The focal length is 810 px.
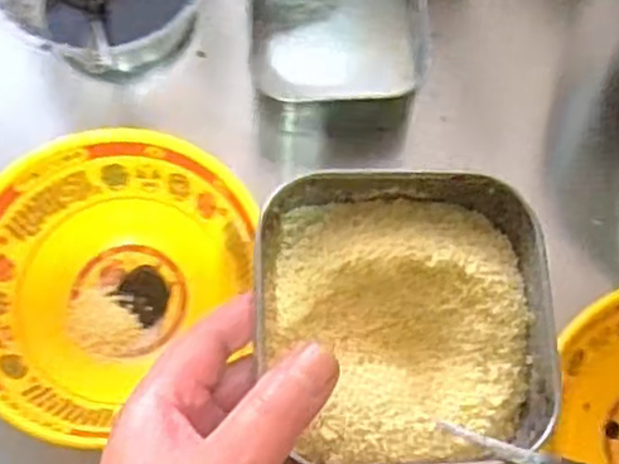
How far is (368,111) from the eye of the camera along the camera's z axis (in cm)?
52.9

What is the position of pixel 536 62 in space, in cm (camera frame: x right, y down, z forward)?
(19.0, -14.2, 67.9)

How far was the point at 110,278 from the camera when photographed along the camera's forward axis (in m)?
0.492

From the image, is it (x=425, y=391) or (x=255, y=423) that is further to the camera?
(x=425, y=391)

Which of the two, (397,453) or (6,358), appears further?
(6,358)

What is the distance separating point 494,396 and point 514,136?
433 mm

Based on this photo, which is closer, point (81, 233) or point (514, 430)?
point (514, 430)

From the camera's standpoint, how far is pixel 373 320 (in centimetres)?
31.8

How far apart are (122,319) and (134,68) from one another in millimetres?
194

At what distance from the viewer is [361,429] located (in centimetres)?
28.6

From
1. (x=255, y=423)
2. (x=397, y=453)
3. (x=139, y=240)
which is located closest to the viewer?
(x=255, y=423)

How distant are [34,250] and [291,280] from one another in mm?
227

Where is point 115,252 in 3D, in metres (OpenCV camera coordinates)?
(-0.119, 0.013, 0.495)

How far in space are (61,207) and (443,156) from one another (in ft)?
1.178

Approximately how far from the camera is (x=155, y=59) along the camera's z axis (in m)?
0.566

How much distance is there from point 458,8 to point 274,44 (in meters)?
0.208

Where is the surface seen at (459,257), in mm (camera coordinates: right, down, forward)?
(58, 10, 310)

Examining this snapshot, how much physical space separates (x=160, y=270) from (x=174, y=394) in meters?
0.208

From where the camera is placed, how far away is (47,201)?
47.0 centimetres

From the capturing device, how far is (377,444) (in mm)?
286

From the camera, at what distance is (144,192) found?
1.584 feet

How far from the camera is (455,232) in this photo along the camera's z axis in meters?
0.321

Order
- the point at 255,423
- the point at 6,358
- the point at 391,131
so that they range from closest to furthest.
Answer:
the point at 255,423 < the point at 6,358 < the point at 391,131
